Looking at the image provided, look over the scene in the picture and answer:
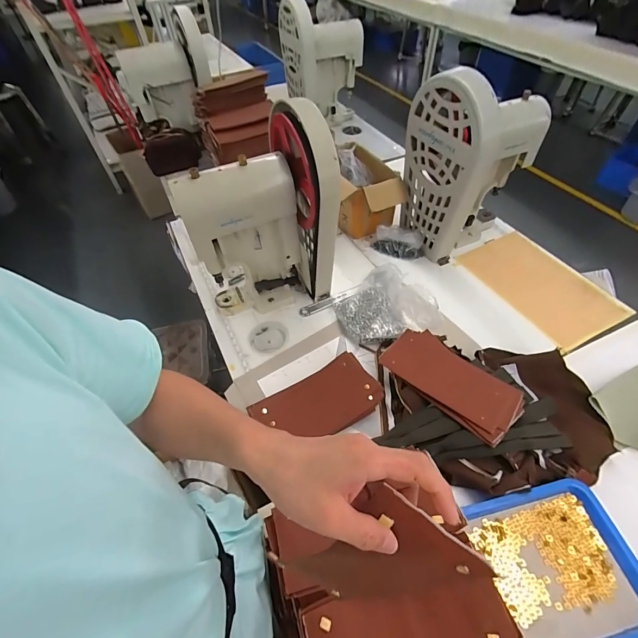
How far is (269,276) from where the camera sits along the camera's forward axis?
36.25 inches

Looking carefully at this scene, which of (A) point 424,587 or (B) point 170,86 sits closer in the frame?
(A) point 424,587

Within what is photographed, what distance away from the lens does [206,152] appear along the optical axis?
1489 mm

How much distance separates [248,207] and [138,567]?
62.9 cm

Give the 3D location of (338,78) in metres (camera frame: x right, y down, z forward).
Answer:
(0.083, -1.035, 1.470)

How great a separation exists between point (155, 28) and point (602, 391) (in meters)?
2.824

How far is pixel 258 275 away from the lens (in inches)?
35.96

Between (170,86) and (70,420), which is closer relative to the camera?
(70,420)

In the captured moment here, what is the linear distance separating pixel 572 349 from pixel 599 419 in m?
0.206

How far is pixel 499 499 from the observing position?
59.3 cm

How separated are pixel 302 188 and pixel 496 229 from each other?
731 mm

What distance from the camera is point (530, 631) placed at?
502 mm

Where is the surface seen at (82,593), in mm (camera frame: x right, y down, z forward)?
(-143, 166, 206)

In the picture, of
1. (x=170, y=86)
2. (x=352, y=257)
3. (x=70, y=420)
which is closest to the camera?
(x=70, y=420)

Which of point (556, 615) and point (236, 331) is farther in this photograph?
point (236, 331)

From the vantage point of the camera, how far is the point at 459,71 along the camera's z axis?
29.83 inches

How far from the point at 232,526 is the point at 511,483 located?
1.557 feet

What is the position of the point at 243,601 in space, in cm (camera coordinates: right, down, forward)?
(-9.2, 34.6, 41.8)

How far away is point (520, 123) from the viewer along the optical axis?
84.1cm

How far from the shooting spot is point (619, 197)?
2.103 metres

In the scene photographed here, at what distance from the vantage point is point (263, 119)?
1.181 m

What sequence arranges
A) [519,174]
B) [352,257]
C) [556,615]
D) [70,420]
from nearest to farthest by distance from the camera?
[70,420], [556,615], [352,257], [519,174]

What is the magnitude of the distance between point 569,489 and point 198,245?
0.851 m
